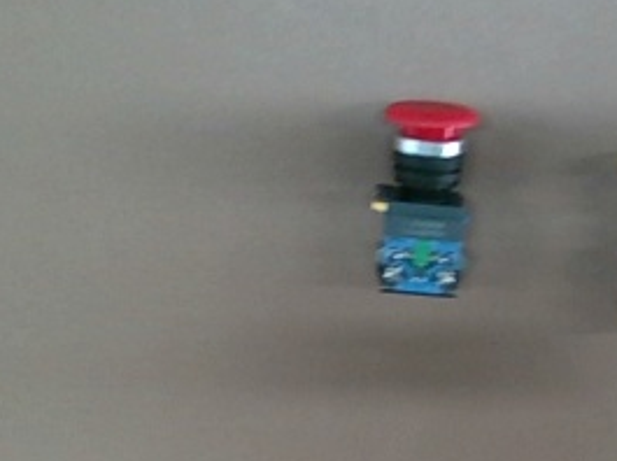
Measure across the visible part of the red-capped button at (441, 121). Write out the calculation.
True span ≈ 3.5 cm
Opposite edges: (389, 121), (478, 121)
Span in pixels = 478 - 389 = 89 px
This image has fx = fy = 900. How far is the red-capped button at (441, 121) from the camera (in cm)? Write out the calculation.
Distance = focal length · true span / span in pixels = 900 · 3.5 / 89 = 35.4 cm
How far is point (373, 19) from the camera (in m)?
0.376
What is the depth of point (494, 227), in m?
0.400
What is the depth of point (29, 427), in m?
0.435
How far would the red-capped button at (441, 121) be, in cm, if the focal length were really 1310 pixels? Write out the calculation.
Distance = focal length · true span / span in pixels = 1310 · 3.5 / 89 = 51.5 cm
